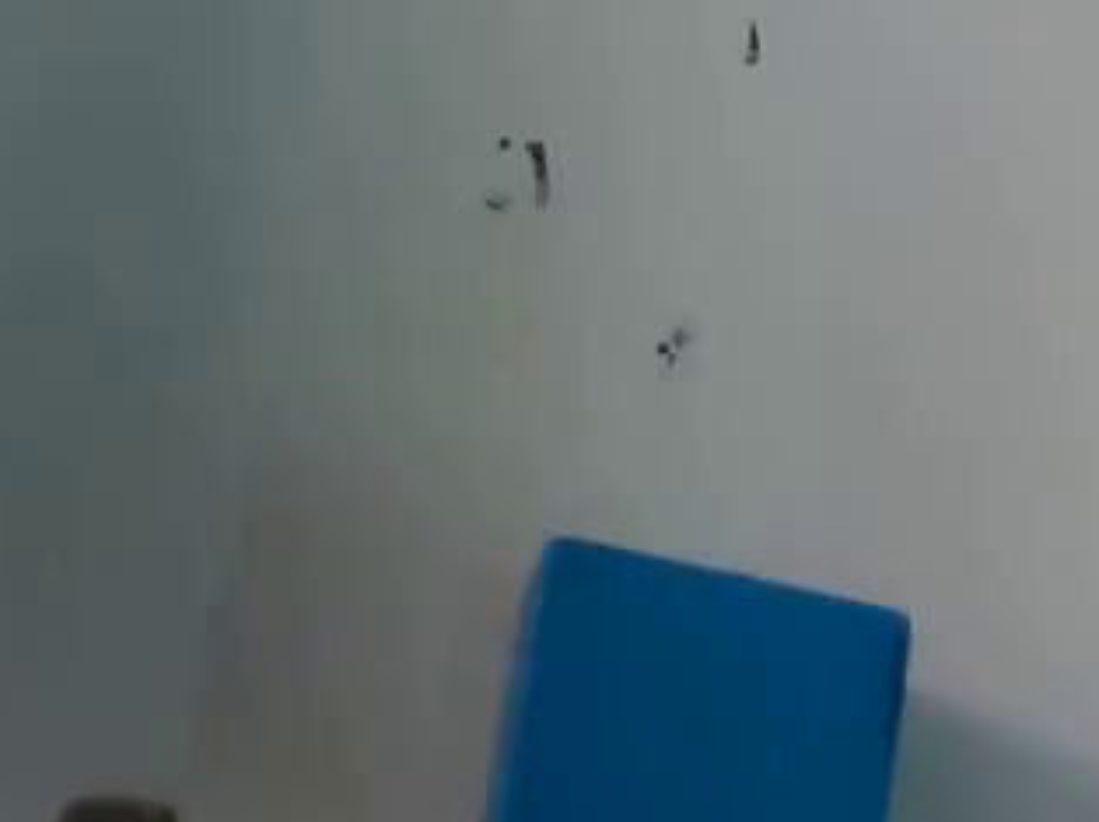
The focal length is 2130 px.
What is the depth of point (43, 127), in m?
0.360
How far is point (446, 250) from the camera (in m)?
0.350
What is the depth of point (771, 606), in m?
0.283
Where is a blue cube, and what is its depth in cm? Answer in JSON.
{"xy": [701, 718], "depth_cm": 27.9}
